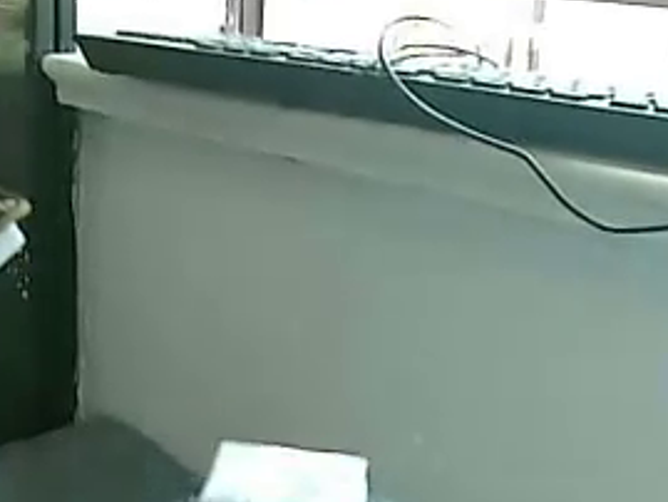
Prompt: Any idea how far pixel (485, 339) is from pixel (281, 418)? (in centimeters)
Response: 16.8 cm

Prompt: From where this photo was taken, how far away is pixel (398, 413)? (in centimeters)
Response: 61.5 cm

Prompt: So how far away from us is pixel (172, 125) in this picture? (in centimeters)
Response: 67.3 cm

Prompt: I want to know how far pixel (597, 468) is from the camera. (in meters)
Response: 0.534 m

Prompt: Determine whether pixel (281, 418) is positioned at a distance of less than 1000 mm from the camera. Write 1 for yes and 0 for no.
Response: 1

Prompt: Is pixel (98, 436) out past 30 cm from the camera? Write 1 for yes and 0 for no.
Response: 1

